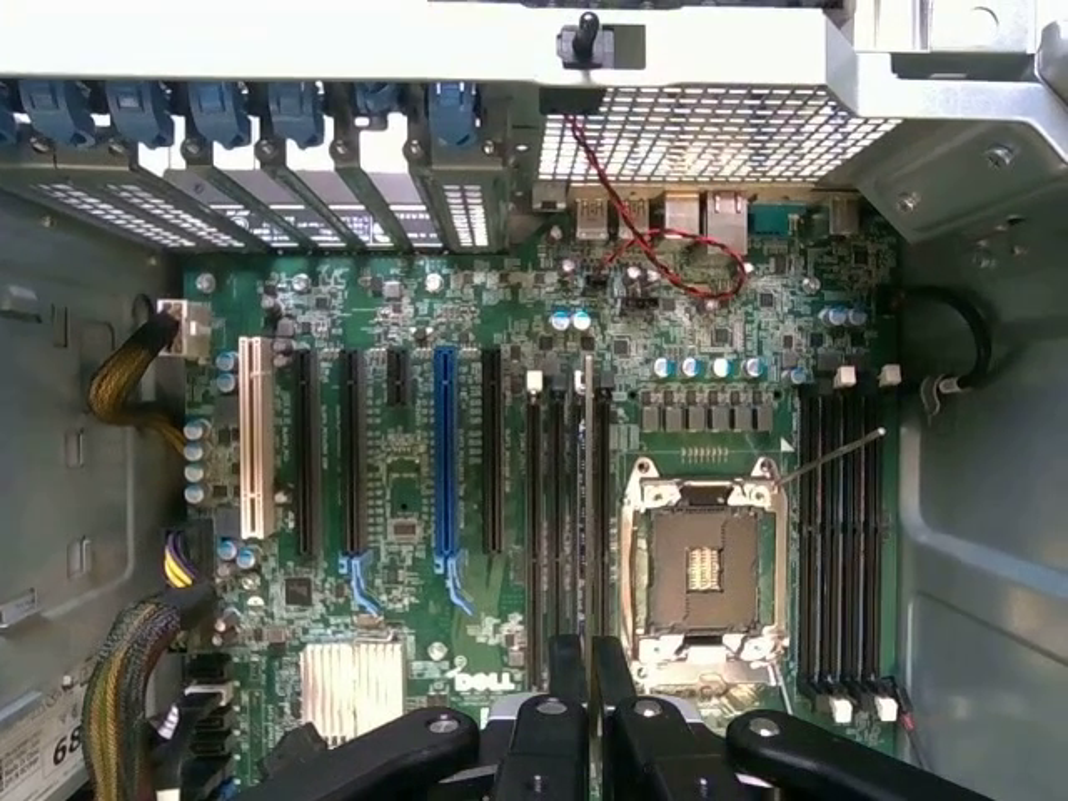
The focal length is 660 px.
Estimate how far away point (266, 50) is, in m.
0.139
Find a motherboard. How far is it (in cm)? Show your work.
Pixel: (458, 459)
Opposite edges: (189, 508), (893, 472)
Apparent span = √((893 - 189)² + (508 - 472)²) = 705 px
Physical span ≈ 31.8 cm
Depth = focal length × physical span / apparent span = 660 × 31.8 / 705 = 29.8 cm
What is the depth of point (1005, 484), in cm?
23.8
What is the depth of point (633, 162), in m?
0.237
